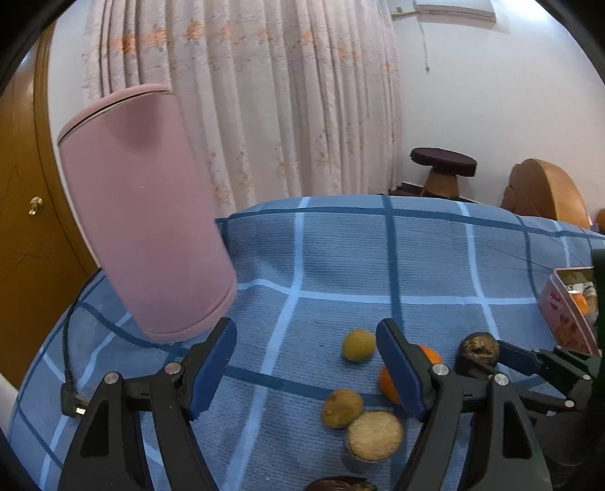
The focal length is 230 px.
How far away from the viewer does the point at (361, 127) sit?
148.5 centimetres

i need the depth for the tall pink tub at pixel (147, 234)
14.7 centimetres

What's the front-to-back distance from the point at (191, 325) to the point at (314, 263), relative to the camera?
5.7 centimetres

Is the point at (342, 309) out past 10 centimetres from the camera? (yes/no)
yes

